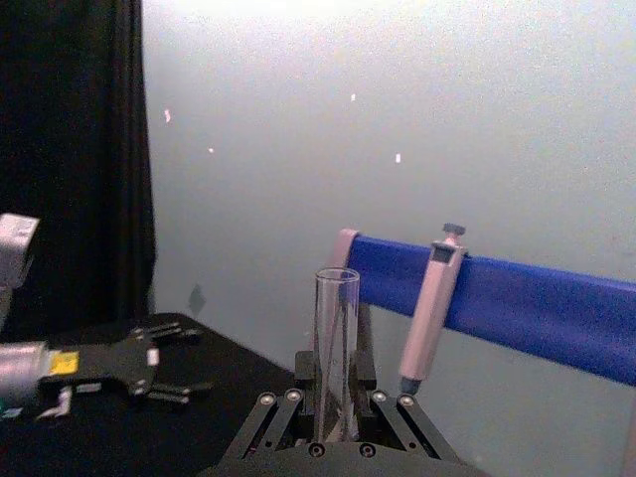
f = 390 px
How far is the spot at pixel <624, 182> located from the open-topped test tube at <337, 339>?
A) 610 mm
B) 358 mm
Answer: B)
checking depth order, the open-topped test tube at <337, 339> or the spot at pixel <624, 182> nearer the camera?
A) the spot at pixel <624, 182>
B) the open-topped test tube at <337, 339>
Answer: B)
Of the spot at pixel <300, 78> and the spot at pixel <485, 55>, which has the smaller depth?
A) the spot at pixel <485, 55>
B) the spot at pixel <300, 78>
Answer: A)
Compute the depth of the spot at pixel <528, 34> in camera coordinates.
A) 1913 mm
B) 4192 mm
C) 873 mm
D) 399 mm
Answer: D)
